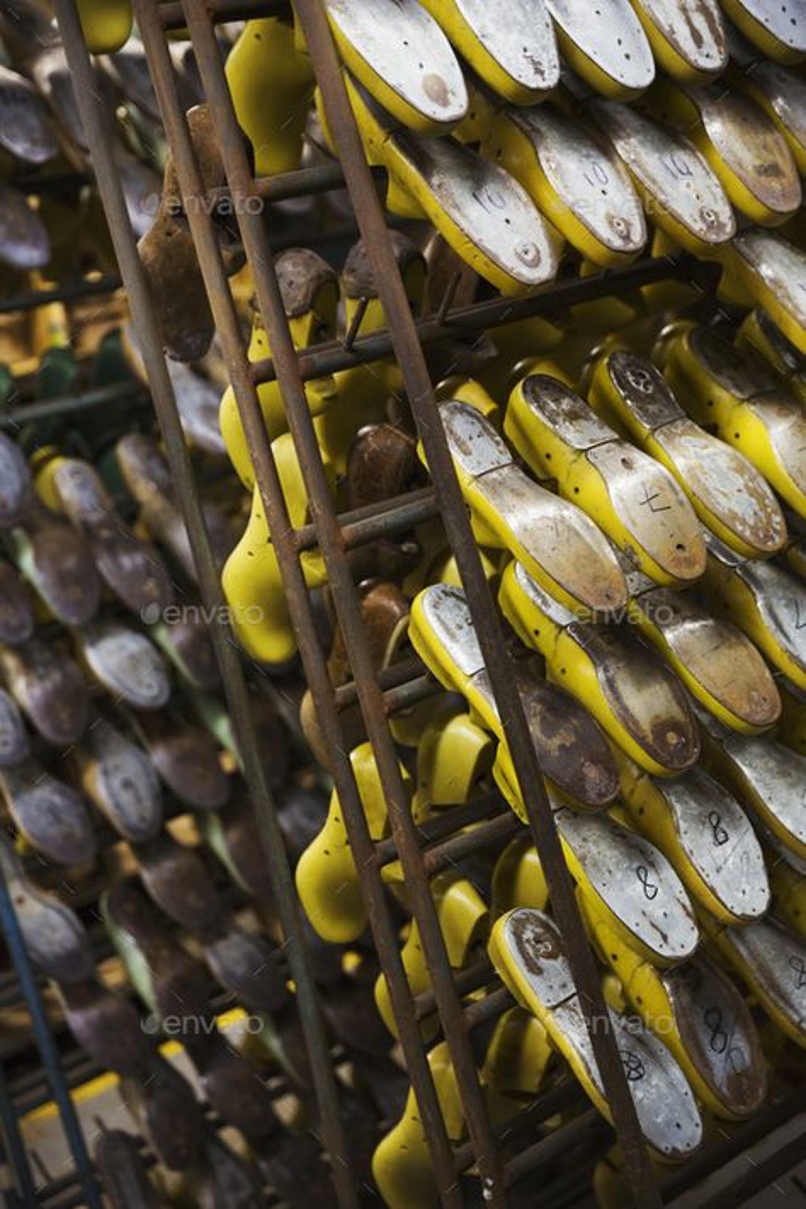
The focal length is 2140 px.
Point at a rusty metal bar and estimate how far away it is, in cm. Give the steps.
Position in the image: (493, 313)
Edges: (255, 378), (711, 266)
Apparent size = sqrt((711 - 255)**2 + (378 - 266)**2) = 470 px
Physical size ~ 42.1 cm
Distance from the camera = focal length * physical size / apparent size = 2140 * 42.1 / 470 = 191.7 cm
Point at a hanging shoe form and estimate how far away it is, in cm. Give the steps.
Position in the image: (570, 1036)
Edges: (497, 924), (696, 1148)
Apparent size = sqrt((696 - 497)**2 + (1148 - 924)**2) = 300 px
Physical size ~ 26.1 cm
Distance from the camera = focal length * physical size / apparent size = 2140 * 26.1 / 300 = 186.2 cm
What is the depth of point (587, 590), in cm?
177.6
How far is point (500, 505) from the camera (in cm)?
181.1
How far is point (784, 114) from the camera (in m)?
1.949
